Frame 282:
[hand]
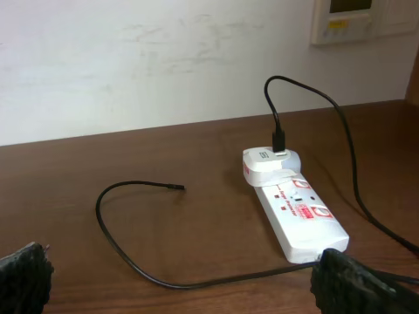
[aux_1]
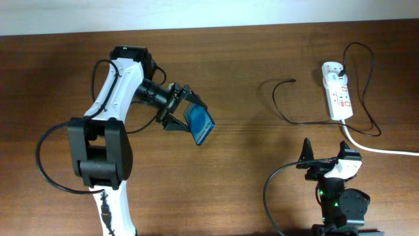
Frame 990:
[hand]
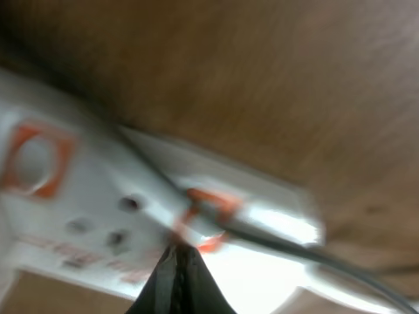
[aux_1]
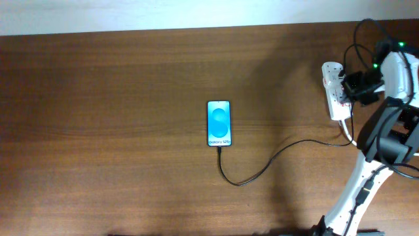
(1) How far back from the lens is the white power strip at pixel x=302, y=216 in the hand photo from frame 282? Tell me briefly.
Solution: Around 32.1cm.
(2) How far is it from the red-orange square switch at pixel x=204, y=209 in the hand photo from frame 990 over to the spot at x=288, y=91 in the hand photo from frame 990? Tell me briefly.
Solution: Roughly 4.7cm.
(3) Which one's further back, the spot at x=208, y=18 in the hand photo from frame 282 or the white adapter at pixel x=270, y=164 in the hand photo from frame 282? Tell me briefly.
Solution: Looks like the spot at x=208, y=18 in the hand photo from frame 282.
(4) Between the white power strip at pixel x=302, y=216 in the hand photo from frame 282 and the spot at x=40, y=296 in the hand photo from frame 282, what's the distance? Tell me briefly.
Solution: 28.3cm or so.
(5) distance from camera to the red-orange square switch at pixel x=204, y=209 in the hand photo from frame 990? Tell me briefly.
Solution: That's 9.1cm.
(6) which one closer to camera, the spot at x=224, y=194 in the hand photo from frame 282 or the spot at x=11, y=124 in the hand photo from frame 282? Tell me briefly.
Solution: Looks like the spot at x=224, y=194 in the hand photo from frame 282.
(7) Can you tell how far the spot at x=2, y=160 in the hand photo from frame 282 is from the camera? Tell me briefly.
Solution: Somewhere near 52.6cm.
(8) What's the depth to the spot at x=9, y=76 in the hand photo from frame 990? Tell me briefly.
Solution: 8.1cm.
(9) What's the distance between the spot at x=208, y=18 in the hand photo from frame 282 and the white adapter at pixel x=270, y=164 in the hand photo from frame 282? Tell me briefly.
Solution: Straight line: 32.9cm.
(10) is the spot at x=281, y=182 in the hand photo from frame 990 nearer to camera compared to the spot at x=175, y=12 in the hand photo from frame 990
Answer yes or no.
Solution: No
